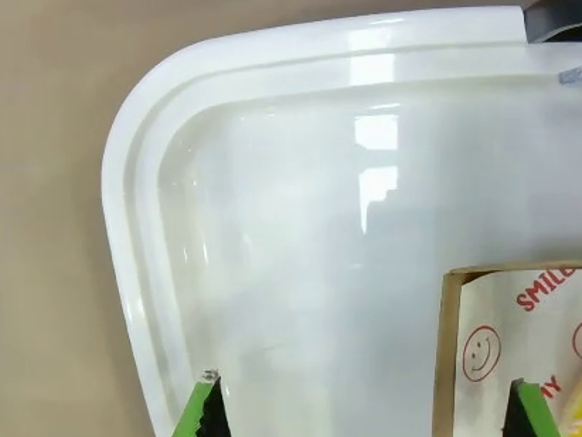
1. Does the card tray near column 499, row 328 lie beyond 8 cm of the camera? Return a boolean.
true
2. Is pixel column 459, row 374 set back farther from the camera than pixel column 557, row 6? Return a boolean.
true
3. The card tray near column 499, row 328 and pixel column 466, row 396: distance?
2.4 cm
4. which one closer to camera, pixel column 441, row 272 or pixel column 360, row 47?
pixel column 360, row 47
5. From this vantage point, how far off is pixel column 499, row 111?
13.9 cm
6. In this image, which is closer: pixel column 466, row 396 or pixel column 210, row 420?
pixel column 210, row 420
